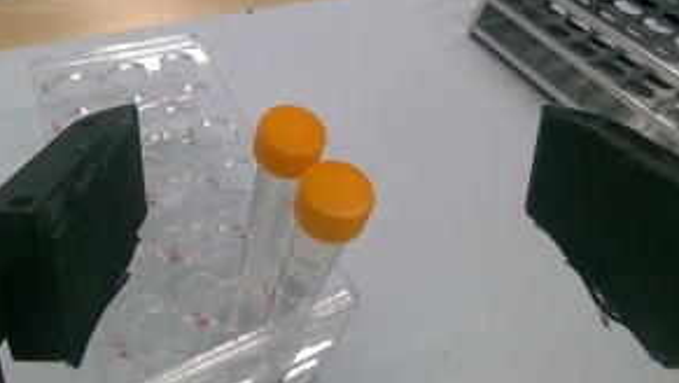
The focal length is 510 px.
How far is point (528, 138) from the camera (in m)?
0.35
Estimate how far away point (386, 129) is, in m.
0.34
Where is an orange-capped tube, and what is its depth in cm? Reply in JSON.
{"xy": [290, 136], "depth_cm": 14.8}
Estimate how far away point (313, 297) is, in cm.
16.6
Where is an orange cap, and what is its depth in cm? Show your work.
Location: (334, 199)
Endpoints: (315, 237), (350, 166)
Span in pixels = sqrt((350 - 315)**2 + (237 - 166)**2) = 79 px
Real span ~ 2.2 cm
Distance = focal length * real span / span in pixels = 510 * 2.2 / 79 = 14.2 cm
